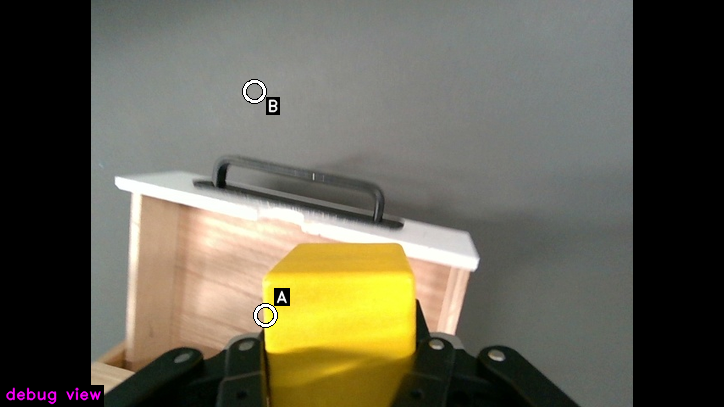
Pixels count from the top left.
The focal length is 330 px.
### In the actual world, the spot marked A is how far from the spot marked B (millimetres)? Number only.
380

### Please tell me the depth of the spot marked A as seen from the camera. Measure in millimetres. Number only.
103

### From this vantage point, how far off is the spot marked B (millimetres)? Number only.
419

